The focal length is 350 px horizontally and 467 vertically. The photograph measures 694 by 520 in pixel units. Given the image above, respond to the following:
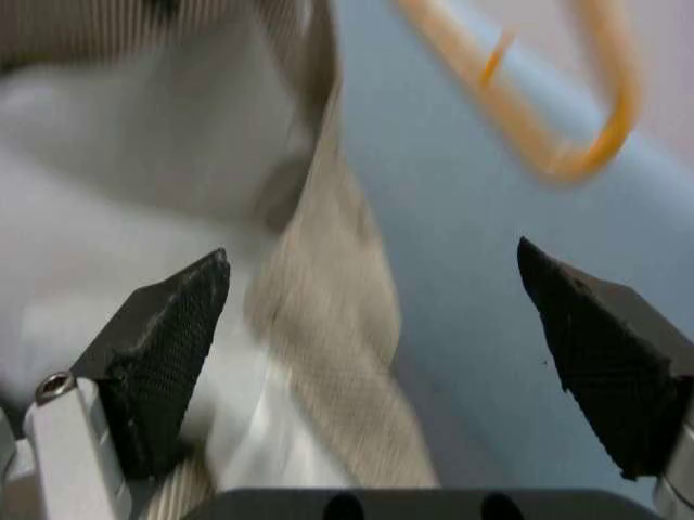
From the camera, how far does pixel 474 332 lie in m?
0.52

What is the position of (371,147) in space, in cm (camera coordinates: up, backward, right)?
(14.4, -59.6, 4.7)

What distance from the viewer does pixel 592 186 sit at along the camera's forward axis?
441 mm

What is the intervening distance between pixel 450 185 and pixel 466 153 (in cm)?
4.1

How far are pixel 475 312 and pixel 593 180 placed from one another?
0.20 metres

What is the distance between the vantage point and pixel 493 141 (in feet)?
1.62

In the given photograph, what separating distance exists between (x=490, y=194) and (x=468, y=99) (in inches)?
4.34

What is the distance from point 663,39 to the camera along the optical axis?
1.608 ft

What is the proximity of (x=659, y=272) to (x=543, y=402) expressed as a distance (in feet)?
0.59

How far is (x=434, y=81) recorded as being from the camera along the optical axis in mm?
538

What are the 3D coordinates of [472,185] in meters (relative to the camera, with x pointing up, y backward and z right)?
(0.082, -0.513, 0.187)

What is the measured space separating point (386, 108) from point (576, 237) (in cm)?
31.0

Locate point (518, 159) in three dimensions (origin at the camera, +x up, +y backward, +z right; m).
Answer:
(0.104, -0.479, 0.240)

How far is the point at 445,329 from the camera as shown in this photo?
54.7cm

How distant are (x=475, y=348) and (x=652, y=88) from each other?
14.81 inches

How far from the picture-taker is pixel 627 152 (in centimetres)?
42.9

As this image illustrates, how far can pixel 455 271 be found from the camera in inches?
20.96

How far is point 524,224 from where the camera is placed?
0.48 m
